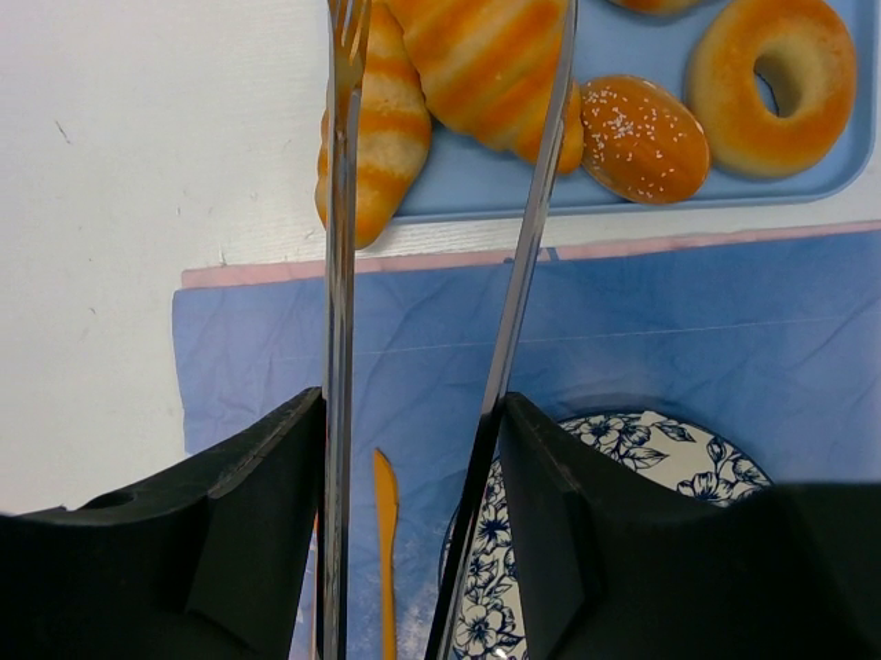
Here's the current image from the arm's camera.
| the sugared round bun at (647, 150) width, estimated | 60 millimetres |
| the blue tray at (470, 182) / the slimmer horn-shaped bread at (395, 120) distance | 62 millimetres |
